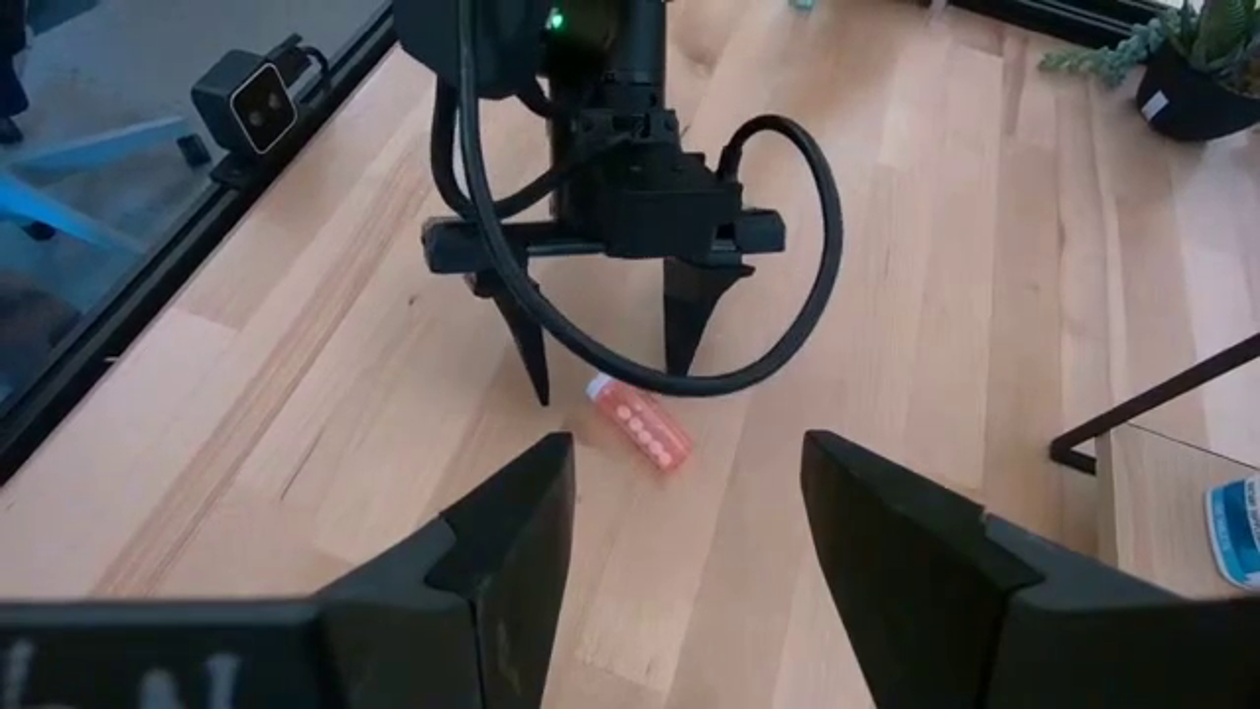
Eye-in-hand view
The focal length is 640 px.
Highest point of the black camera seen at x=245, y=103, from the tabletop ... 57 mm
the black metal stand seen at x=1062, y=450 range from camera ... 370 mm
